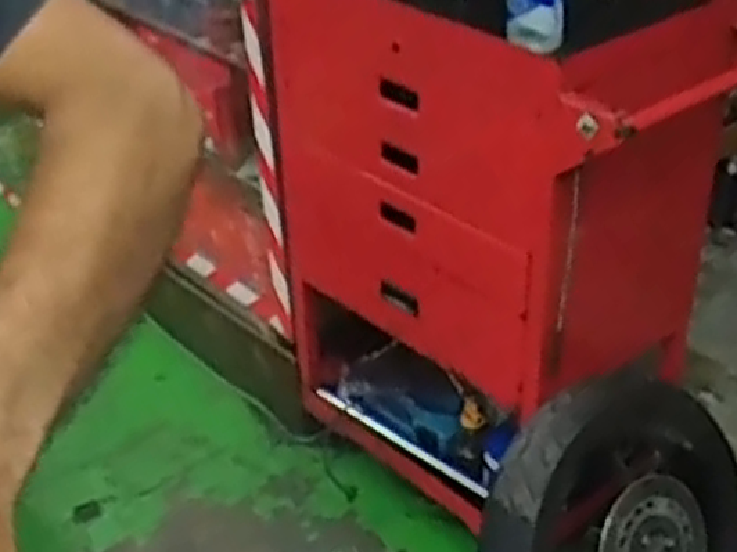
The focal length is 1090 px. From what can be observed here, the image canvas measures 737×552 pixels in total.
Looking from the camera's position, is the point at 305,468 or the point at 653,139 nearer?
the point at 653,139

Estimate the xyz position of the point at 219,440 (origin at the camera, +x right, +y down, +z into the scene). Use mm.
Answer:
(-291, 324, 2142)

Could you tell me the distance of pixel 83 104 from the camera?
574 mm

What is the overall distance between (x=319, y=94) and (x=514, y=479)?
2.106 feet

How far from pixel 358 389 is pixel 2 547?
1584 millimetres

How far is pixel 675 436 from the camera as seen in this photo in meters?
1.601

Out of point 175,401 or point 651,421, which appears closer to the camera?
point 651,421

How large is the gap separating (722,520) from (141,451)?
110.5cm

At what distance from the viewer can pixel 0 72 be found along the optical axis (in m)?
0.589

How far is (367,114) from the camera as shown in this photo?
5.176 ft

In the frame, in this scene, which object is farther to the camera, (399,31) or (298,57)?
(298,57)

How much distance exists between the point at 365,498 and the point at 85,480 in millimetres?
543

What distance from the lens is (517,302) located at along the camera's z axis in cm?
149.2

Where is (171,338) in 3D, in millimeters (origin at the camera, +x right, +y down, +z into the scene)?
(-408, 130, 2280)

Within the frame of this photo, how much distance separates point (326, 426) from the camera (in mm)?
2033

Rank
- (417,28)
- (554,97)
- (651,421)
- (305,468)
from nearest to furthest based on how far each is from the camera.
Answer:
(554,97) → (417,28) → (651,421) → (305,468)

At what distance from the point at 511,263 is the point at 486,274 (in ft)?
0.193

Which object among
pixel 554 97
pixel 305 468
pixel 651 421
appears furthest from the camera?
pixel 305 468

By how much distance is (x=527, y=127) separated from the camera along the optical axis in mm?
1320

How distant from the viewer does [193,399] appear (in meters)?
2.178

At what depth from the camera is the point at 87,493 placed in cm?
208.4

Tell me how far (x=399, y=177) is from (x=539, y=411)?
1.287 ft

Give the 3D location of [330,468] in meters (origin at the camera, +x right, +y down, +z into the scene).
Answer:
(-0.071, 0.361, 2.028)
